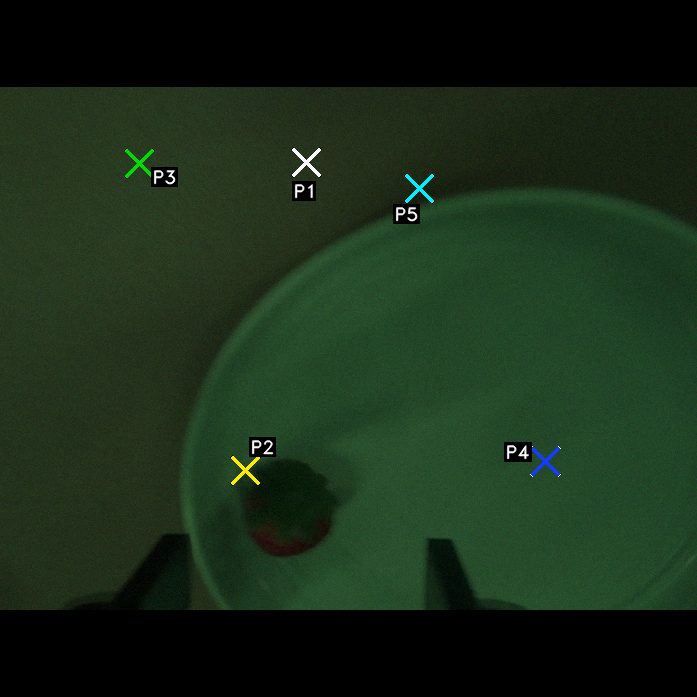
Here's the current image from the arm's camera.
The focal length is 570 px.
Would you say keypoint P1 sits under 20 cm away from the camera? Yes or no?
Yes.
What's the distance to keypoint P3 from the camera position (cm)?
Around 16.5 cm.
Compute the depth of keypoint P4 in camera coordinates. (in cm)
Around 19.5 cm.
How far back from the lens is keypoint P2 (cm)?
Around 19.0 cm.
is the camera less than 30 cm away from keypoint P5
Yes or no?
Yes.
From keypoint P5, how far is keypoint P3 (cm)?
Around 8.2 cm.
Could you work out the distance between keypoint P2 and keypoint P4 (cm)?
Around 10.3 cm.
